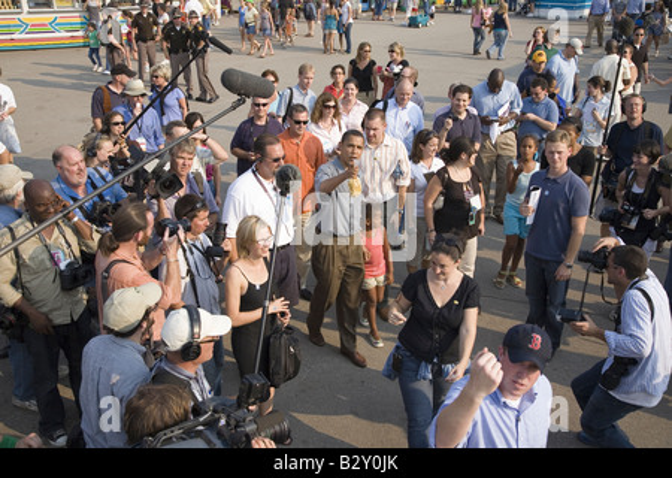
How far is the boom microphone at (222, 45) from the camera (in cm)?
370.7
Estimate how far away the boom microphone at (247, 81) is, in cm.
319.3
